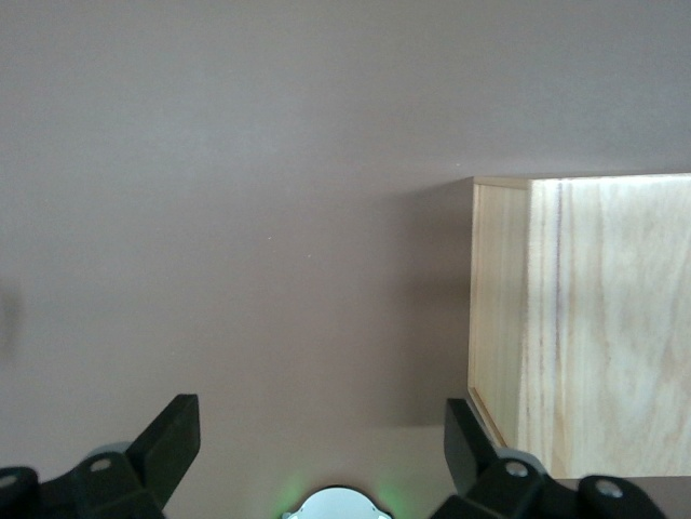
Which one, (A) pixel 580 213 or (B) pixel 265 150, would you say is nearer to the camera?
(A) pixel 580 213

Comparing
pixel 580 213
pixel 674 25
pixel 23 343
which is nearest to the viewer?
pixel 580 213

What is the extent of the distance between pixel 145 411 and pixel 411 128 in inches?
24.95

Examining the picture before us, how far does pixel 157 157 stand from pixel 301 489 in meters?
0.602

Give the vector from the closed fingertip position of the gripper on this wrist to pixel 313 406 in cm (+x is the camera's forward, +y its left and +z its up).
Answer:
(53.6, 4.9, -17.5)

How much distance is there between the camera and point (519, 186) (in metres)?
0.446

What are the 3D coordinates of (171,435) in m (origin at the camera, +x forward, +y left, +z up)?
(0.127, 0.054, -0.052)

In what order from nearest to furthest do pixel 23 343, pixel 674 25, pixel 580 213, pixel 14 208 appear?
pixel 580 213
pixel 674 25
pixel 14 208
pixel 23 343

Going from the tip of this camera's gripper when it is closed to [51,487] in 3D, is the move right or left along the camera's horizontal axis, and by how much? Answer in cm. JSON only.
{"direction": "left", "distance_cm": 6.5}

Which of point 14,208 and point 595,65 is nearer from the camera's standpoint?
point 595,65

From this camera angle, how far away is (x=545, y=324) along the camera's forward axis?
1.441 ft

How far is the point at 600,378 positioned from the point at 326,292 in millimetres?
381

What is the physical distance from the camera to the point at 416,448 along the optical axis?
0.713 m

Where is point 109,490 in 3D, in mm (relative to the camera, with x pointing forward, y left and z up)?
(97, 56, -53)

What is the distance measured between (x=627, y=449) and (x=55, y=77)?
2.922 ft

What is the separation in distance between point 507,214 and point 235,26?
45.0 centimetres

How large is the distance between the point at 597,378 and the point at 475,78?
1.386 feet

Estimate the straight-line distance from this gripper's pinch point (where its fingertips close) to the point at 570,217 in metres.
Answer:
0.358

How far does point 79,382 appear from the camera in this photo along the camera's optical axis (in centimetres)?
69.6

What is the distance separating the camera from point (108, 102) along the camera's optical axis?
60.4 cm

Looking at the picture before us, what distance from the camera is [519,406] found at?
46.2 centimetres

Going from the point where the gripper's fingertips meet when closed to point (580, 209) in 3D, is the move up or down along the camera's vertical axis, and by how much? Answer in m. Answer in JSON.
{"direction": "up", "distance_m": 0.117}

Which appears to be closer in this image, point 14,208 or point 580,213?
point 580,213

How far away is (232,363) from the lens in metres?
0.686

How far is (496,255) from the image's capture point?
535mm

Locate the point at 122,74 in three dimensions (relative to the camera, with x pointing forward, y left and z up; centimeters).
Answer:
(59.6, 32.5, 27.3)

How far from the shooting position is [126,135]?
0.613 meters
